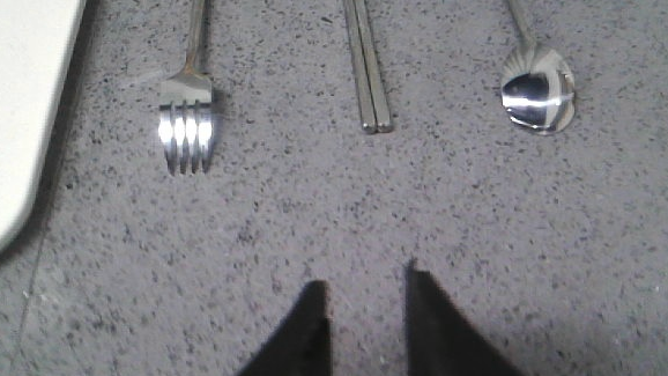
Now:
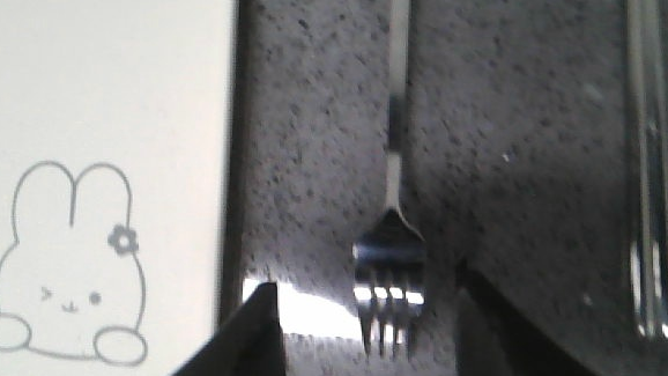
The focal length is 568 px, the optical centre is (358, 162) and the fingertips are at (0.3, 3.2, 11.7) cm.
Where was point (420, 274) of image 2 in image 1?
[209, 110]
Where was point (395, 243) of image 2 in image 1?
[190, 84]
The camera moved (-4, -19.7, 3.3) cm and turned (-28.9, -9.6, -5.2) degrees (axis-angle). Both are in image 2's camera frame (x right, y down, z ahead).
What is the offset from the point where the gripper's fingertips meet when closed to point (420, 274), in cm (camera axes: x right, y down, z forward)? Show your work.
In image 1: (209, 110)
Lens distortion: small
With the camera's turn undone = (209, 110) rotated by (28.9, 9.6, 5.2) degrees = (310, -228)
Disparity in y = -228 - 274 = -502 px
Pixels from centre = -228 - 162 = -390 px
Depth = (focal length × move down - pixels from centre × move ahead) / disparity = (568 × (-19.7) - (-390) × 3.3) / (-502) = (-11189.6 - (-1287)) / (-502) = -9902.6 / (-502) = 19.7 cm
Right of the camera = (x - centre x) × depth / focal length = (420 - 358) × 19.7 / 568 = 2.2 cm
Down from the camera = (y - centre y) × depth / focal length = (274 - 162) × 19.7 / 568 = 3.9 cm
Offset = (right, down, depth) - fingertips = (2.2, 3.9, 19.7) - (0.3, 3.2, 11.7) = (1.9, 0.7, 8.0) cm
Between the fingers? no
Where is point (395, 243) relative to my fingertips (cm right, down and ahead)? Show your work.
In image 1: (190, 84)
Lens distortion: small
With the camera's turn undone = (190, 84) rotated by (28.9, 9.6, 5.2) degrees = (288, -266)
Disparity in y = -266 - 243 = -509 px
Pixels from centre = -266 - 162 = -428 px
Depth = (focal length × move down - pixels from centre × move ahead) / disparity = (568 × (-19.7) - (-428) × 3.3) / (-509) = (-11189.6 - (-1412.4)) / (-509) = -9777.2 / (-509) = 19.2 cm
Right of the camera = (x - centre x) × depth / focal length = (395 - 358) × 19.2 / 568 = 1.3 cm
Down from the camera = (y - centre y) × depth / focal length = (243 - 162) × 19.2 / 568 = 2.7 cm
Offset = (right, down, depth) - fingertips = (1.3, 2.7, 19.2) - (0.3, 3.2, 11.7) = (1.0, -0.5, 7.5) cm
Between the fingers? no
